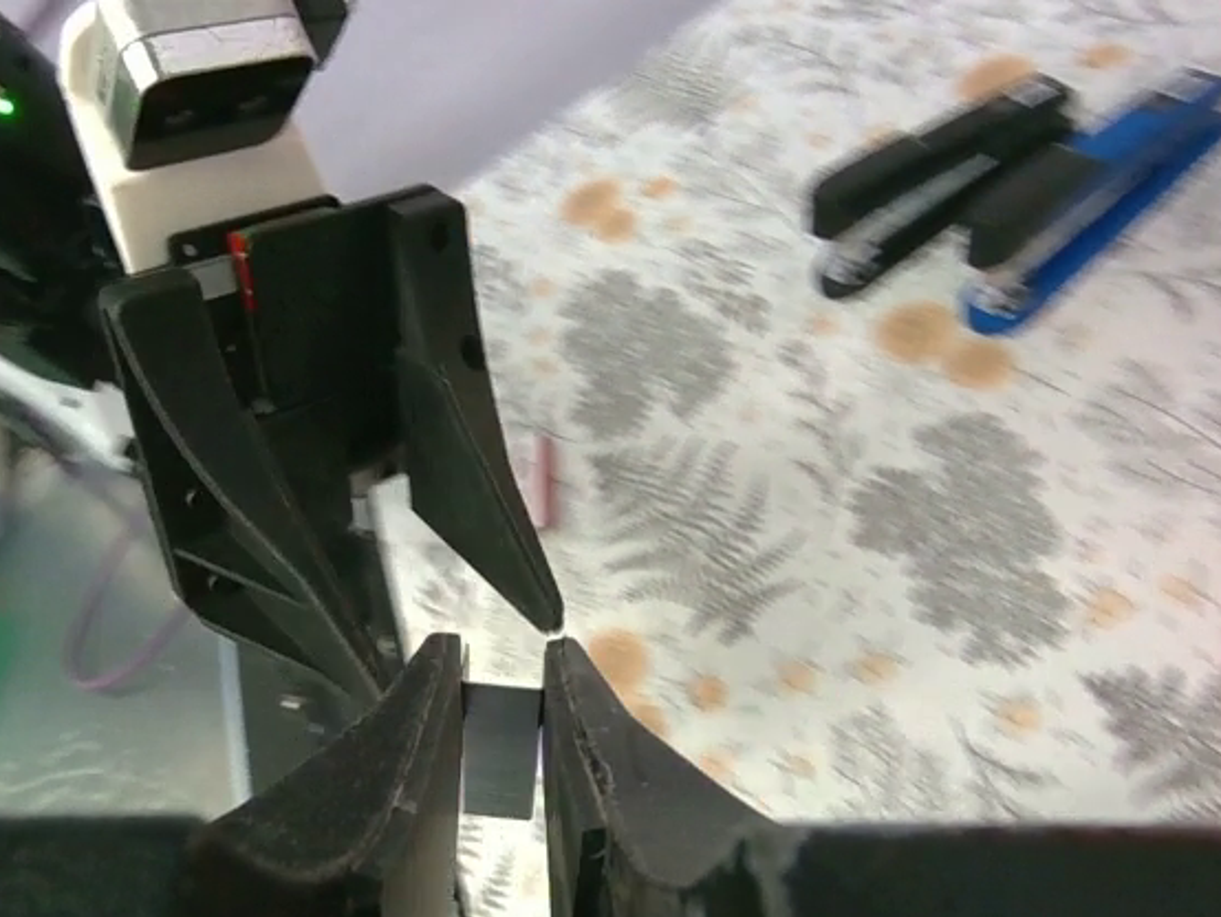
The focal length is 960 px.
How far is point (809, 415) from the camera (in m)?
0.509
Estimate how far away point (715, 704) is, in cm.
46.0
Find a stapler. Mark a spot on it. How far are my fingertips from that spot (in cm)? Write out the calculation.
Where the fingertips would meet: at (504, 657), depth ≈ 14.9 cm
Stapler: at (893, 197), depth ≈ 48.8 cm
Ahead = object depth - fingertip depth = 48.8 - 14.9 = 33.9 cm
Right of the fingertips ≈ 19.8 cm
Down from the fingertips ≈ -19.5 cm
Straight-line distance = sqrt(ahead^2 + right^2 + down^2) = sqrt(33.9^2 + 19.8^2 + (-19.5)^2) = 43.8 cm
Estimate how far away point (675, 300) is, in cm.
60.0
